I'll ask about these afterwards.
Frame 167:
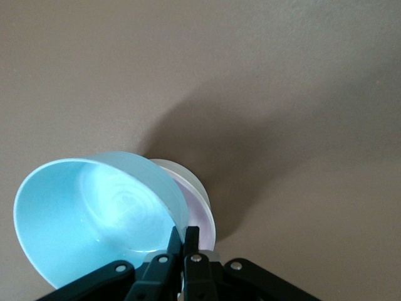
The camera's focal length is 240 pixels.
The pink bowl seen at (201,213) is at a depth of 211 millimeters.
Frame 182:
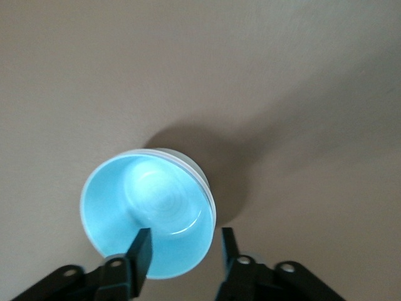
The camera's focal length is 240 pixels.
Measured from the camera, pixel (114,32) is 232 millimeters away.
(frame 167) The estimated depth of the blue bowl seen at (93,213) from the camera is 198 millimeters.
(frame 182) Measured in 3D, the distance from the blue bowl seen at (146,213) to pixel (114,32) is 181 millimeters.
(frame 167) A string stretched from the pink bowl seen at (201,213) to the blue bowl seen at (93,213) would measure 90 millimeters.
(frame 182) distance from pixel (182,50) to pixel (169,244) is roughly 187 millimeters
